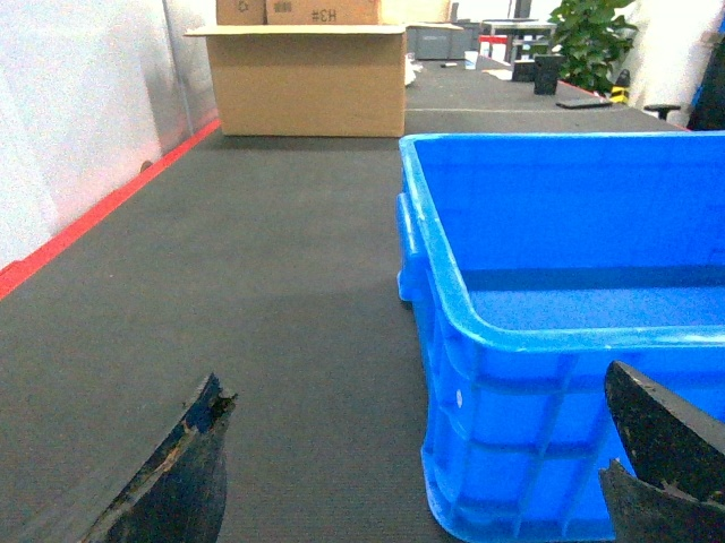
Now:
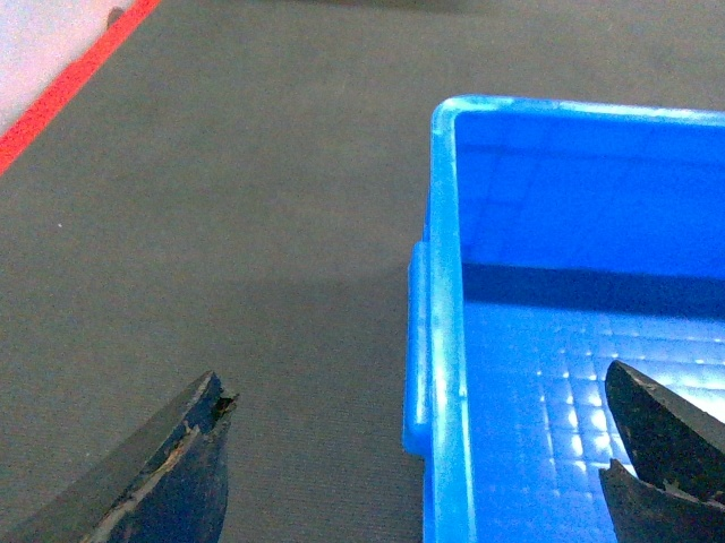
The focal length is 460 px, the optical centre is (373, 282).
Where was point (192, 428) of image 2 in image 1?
on the gripper
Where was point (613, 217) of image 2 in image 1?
[537, 216]
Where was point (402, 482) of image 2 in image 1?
[407, 400]
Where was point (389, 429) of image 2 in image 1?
[392, 370]
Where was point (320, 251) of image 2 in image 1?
[323, 277]
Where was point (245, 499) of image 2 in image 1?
[279, 418]
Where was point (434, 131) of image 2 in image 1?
[403, 154]
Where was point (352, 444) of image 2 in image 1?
[363, 380]
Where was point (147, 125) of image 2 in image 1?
[178, 218]
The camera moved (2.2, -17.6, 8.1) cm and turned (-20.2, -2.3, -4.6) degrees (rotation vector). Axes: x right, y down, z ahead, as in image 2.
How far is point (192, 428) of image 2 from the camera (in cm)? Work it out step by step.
Match in image 1: it moves with the camera, so can't triangulate
Estimated depth ≈ 8.4 cm
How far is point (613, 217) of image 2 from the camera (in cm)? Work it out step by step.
Match in image 1: (537, 216)
Lens distortion: small
Without the rotation = (537, 216) rotated by (20.2, 2.3, 4.6) degrees = (592, 48)
Disparity in y = 48 − 217 = -169 px
Pixels from centre = 48 − 282 = -234 px
Depth = (focal length × move down − pixels from centre × move ahead) ÷ disparity = (460 × (-17.6) − (-234) × 8.1) ÷ (-169) = (-8096 − (-1895.4)) ÷ (-169) = -6200.6 ÷ (-169) = 36.7 cm
